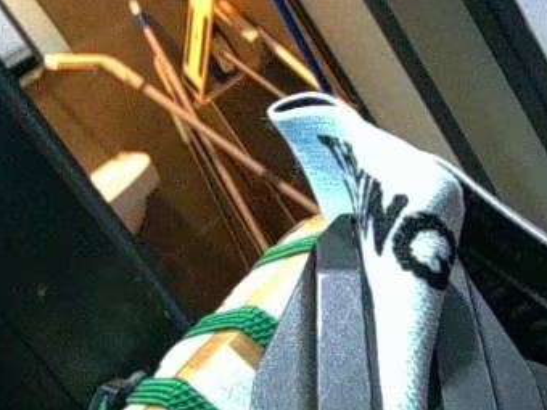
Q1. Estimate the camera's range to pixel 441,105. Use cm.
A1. 93.2 centimetres

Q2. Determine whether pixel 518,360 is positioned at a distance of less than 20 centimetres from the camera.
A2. yes

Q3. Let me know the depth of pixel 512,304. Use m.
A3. 0.105 metres

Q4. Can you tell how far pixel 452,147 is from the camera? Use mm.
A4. 955 millimetres

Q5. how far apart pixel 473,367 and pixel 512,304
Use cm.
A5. 3.6 centimetres

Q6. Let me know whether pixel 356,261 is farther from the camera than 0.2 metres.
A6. no

